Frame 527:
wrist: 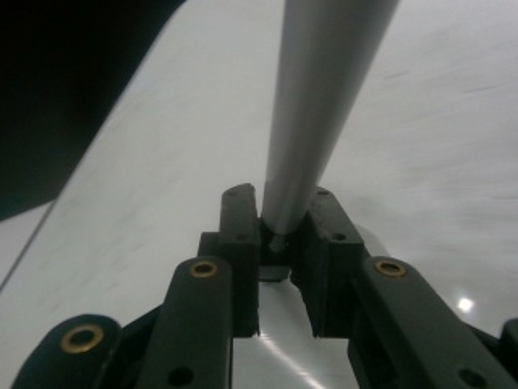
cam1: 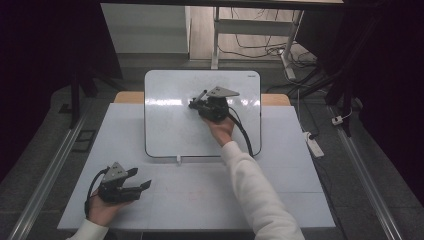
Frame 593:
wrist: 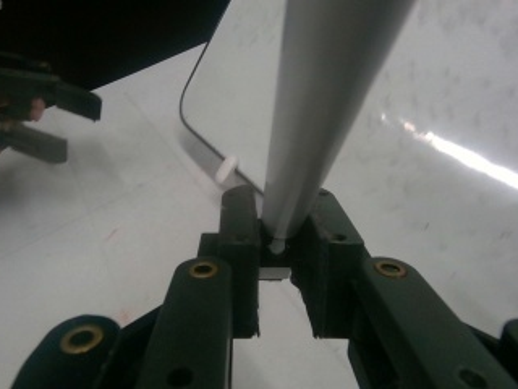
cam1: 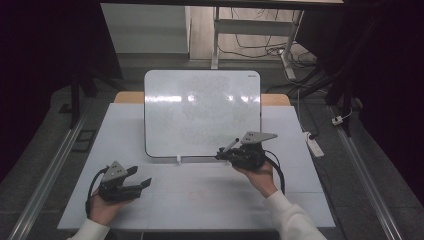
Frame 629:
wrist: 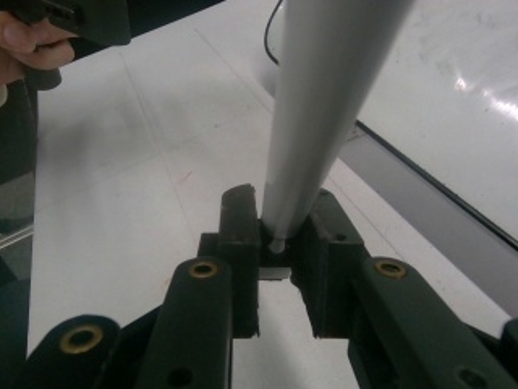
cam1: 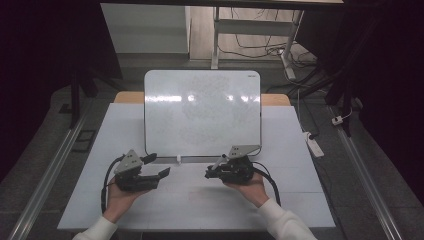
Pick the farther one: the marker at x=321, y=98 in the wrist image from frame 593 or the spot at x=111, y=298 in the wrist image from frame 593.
The spot at x=111, y=298 in the wrist image from frame 593

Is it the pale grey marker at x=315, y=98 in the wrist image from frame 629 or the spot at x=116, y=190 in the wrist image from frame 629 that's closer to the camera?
The pale grey marker at x=315, y=98 in the wrist image from frame 629

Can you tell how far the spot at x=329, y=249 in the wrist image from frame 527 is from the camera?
7.3 cm

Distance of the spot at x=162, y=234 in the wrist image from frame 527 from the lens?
16.0 cm

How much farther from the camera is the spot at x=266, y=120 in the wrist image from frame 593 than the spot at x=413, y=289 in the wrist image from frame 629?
18.4 cm

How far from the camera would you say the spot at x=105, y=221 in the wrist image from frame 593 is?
29.0 cm

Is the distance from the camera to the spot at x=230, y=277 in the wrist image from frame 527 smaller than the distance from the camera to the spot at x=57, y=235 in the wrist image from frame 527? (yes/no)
Yes

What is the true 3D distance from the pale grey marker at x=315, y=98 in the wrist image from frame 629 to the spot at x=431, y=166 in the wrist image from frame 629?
14.6 cm

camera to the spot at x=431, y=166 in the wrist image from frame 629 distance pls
17.0 cm

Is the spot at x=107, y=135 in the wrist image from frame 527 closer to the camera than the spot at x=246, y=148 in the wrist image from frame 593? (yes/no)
Yes

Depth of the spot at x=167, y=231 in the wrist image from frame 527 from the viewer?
15.9 cm

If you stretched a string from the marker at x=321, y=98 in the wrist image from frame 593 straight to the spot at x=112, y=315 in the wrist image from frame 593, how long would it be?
22.9 cm

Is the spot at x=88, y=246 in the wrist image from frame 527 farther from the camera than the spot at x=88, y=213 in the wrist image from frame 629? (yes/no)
No

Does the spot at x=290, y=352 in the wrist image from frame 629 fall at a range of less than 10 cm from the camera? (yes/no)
No

